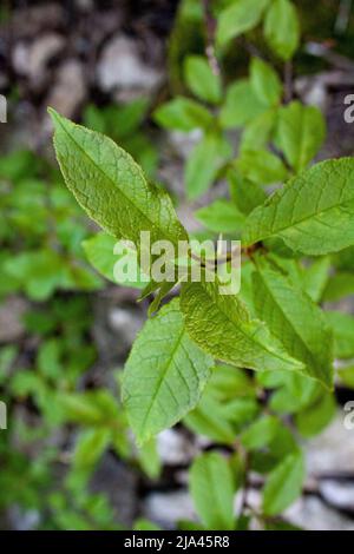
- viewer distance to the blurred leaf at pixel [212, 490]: 57.9 centimetres
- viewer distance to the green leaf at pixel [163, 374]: 37.9 centimetres
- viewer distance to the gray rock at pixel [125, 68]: 94.2 centimetres
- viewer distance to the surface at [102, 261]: 45.6 centimetres
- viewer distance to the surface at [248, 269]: 42.9 centimetres
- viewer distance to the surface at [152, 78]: 93.5 centimetres
